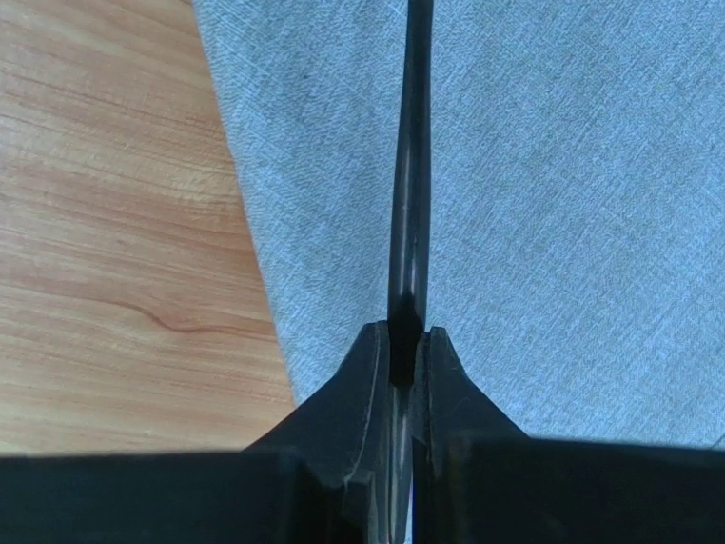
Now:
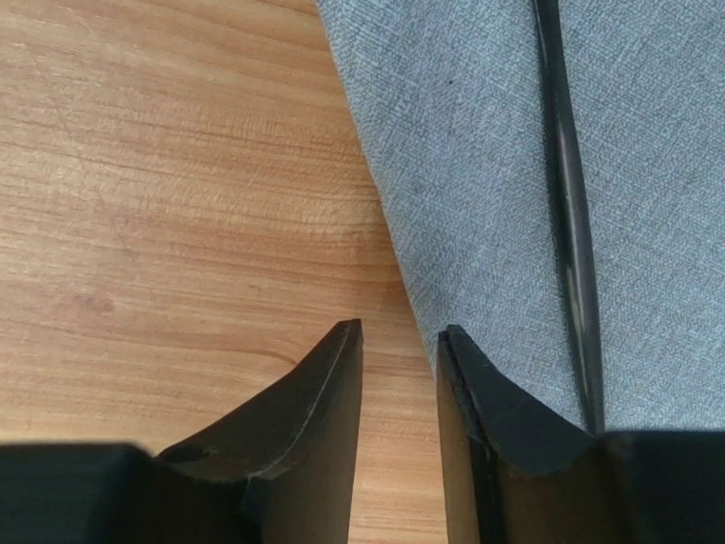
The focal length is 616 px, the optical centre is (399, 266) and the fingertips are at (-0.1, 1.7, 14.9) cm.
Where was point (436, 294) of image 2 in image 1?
[275, 261]
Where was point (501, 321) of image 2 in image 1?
[344, 301]
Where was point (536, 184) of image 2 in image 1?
[380, 178]
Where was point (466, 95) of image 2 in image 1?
[320, 91]
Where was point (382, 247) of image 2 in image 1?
[242, 217]
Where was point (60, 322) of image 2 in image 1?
out of view
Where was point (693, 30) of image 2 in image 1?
[508, 65]
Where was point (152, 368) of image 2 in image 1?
[14, 310]
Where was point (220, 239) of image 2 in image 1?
[93, 195]
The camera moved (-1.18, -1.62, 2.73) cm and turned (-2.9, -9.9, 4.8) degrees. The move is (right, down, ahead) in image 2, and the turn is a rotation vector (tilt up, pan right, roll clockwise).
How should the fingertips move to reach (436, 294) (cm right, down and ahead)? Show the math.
In image 1: (275, 261)
Lens distortion: small
Corrected for the turn = (275, 261) rotated by (2.9, 9.9, -4.8) degrees = (382, 236)
Parallax in y = 236 - 294 = -58 px
Pixels from centre = 236 - 266 = -30 px
Depth = (focal length * move down - pixels from centre * move ahead) / parallax = (616 * (-1.62) - (-30) * 2.73) / (-58) = (-997.92 - (-81.9)) / (-58) = -916.02 / (-58) = 15.8 cm
Right of the camera = (x - centre x) * depth / focal length = (436 - 399) * 15.8 / 616 = 0.9 cm
Down from the camera = (y - centre y) * depth / focal length = (294 - 266) * 15.8 / 616 = 0.7 cm
Offset = (right, down, depth) - fingertips = (0.9, 0.7, 15.8) - (-0.1, 1.7, 14.9) = (1.0, -1.0, 0.9) cm
Between the fingers? maybe
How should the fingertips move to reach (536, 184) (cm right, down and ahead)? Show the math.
In image 1: (380, 178)
Lens distortion: small
Corrected for the turn = (380, 178) rotated by (2.9, 9.9, -4.8) degrees = (478, 142)
Parallax in x = 478 - 536 = -58 px
Pixels from centre = 478 - 399 = 79 px
Depth = (focal length * move right - pixels from centre * move ahead) / parallax = (616 * (-1.18) - 79 * 2.73) / (-58) = (-726.88 - 215.67) / (-58) = -942.55 / (-58) = 16.3 cm
Right of the camera = (x - centre x) * depth / focal length = (536 - 399) * 16.3 / 616 = 3.6 cm
Down from the camera = (y - centre y) * depth / focal length = (184 - 266) * 16.3 / 616 = -2.2 cm
Offset = (right, down, depth) - fingertips = (3.6, -2.2, 16.3) - (-0.1, 1.7, 14.9) = (3.7, -3.9, 1.4) cm
Between the fingers? no
